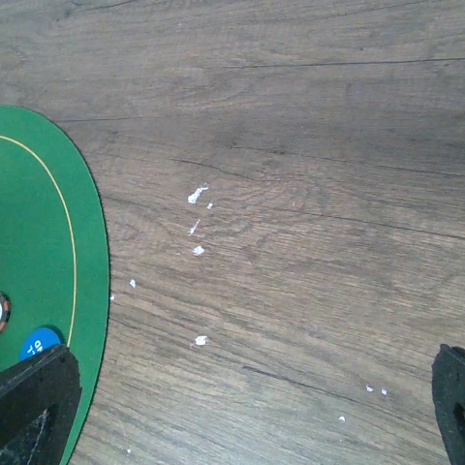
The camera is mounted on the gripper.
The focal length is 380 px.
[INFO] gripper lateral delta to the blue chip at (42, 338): 0.182 m left
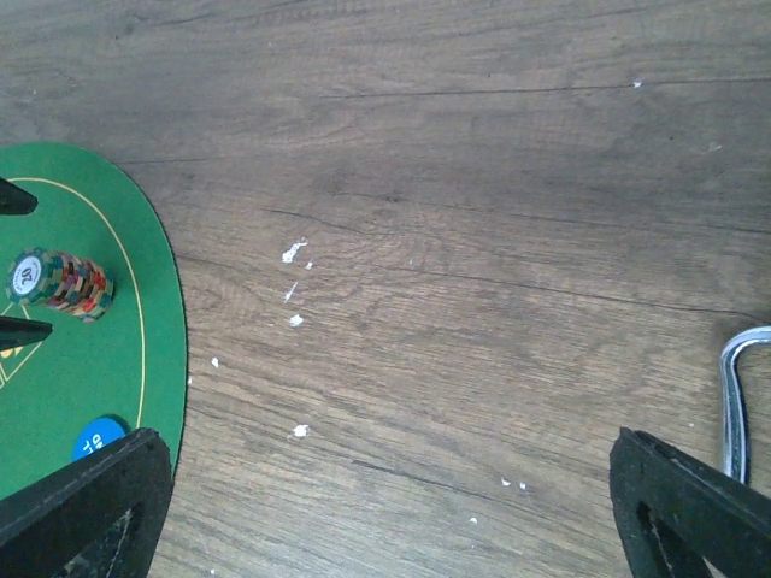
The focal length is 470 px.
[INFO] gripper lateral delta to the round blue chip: 0.195 m left
